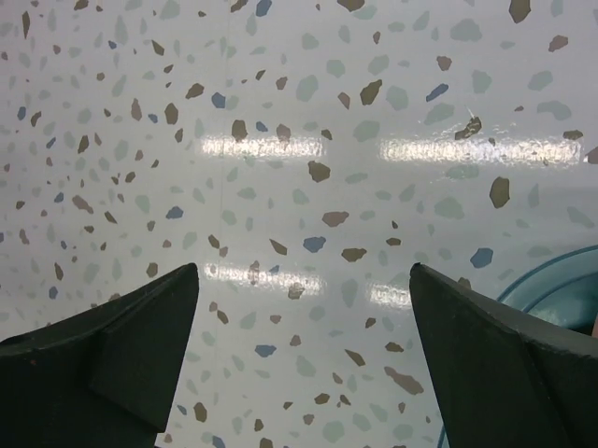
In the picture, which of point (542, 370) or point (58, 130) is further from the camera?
point (58, 130)

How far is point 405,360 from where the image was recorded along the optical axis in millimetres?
272

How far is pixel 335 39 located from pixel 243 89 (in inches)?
3.27

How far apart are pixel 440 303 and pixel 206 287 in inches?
9.85

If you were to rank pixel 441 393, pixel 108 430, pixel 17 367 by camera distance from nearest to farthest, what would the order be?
pixel 17 367 → pixel 108 430 → pixel 441 393

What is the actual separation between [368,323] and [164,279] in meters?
0.19

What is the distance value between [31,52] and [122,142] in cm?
15.4

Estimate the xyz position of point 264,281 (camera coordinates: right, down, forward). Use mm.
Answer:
(-35, 43, 307)

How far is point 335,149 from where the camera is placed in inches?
10.95

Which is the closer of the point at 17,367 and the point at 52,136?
the point at 17,367

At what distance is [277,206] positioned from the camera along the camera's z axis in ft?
0.98

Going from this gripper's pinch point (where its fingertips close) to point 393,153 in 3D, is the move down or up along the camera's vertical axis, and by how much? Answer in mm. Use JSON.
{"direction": "up", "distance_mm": 73}

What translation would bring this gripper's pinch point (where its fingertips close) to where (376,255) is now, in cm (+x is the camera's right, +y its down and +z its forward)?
(5.3, 0.1, 12.5)

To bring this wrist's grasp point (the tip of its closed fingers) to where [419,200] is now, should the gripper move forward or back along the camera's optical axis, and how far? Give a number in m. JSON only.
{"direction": "forward", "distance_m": 0.111}

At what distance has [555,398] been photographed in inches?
2.48

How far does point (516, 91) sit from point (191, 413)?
0.38 metres

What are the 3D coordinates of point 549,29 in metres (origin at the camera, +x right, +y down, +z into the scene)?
(0.152, -0.125, 0.227)

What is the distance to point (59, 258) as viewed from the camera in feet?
1.27

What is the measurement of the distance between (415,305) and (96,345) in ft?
0.36

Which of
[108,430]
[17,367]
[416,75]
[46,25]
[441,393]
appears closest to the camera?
[17,367]

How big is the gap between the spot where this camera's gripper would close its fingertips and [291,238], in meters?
0.15

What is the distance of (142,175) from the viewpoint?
34.1cm

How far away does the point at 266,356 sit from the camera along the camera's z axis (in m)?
0.31

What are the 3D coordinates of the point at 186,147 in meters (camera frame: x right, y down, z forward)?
(-0.106, -0.072, 0.323)

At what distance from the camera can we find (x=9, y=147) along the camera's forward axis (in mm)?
400

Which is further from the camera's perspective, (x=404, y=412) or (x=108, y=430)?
(x=404, y=412)

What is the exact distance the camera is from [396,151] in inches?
10.37
